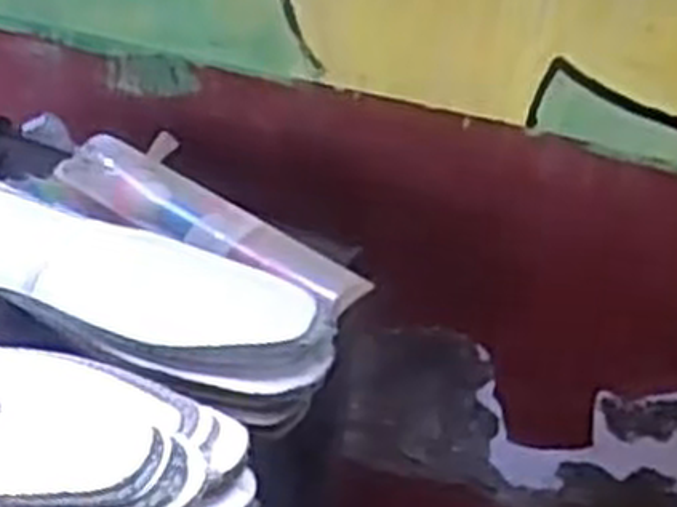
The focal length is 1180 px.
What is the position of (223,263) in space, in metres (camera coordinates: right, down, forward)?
(-0.059, 0.005, 0.599)

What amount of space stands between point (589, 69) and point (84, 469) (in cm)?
40.5

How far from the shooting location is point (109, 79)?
85.0cm

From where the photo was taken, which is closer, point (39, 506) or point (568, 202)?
point (39, 506)

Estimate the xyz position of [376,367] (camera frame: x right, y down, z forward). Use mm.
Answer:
(29, 87, 909)

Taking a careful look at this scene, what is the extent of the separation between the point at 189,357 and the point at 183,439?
0.068 m

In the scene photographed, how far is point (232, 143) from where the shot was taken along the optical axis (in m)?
0.843

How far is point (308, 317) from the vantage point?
1.886 ft

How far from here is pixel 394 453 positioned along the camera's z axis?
3.174 ft

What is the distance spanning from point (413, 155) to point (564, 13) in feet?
0.462

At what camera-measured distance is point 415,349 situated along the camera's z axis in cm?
88.8

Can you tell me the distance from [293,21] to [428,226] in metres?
0.169

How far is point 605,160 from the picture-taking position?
75.6cm

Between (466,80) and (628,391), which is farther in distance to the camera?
(628,391)

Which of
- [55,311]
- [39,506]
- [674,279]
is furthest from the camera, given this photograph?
[674,279]

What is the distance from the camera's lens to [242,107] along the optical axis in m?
0.826

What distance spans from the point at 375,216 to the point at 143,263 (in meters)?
0.274

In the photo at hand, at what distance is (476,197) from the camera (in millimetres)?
798

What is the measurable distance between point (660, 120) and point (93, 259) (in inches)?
14.00

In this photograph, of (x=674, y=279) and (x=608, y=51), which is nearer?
(x=608, y=51)

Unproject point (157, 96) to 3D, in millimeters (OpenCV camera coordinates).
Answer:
(-130, -113, 842)

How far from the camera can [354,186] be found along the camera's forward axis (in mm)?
825

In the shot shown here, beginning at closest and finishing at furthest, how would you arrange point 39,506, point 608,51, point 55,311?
point 39,506
point 55,311
point 608,51
